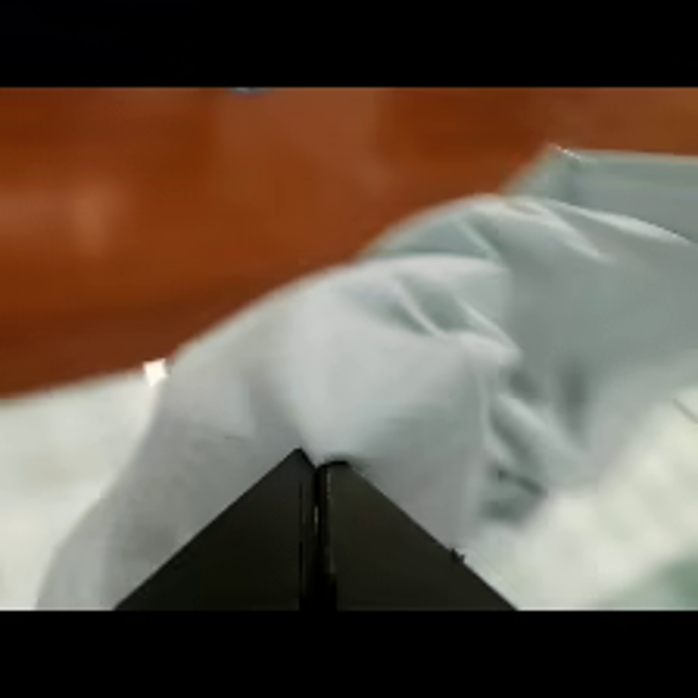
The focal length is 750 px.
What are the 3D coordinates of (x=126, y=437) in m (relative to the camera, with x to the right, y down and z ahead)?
(-0.191, 0.074, 0.718)

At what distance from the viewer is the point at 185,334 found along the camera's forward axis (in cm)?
81.8

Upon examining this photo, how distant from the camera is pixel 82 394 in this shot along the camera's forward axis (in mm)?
735

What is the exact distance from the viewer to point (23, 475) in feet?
2.177

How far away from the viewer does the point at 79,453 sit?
0.693m

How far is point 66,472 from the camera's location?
2.223 ft

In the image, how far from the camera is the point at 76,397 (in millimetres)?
730

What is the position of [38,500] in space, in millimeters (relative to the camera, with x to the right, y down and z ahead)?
(-250, 121, 653)

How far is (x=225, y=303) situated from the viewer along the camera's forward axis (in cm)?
85.9

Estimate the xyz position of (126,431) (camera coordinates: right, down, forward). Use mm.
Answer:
(-192, 68, 722)

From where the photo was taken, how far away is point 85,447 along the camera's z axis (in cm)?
69.8

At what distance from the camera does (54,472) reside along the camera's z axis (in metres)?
0.674
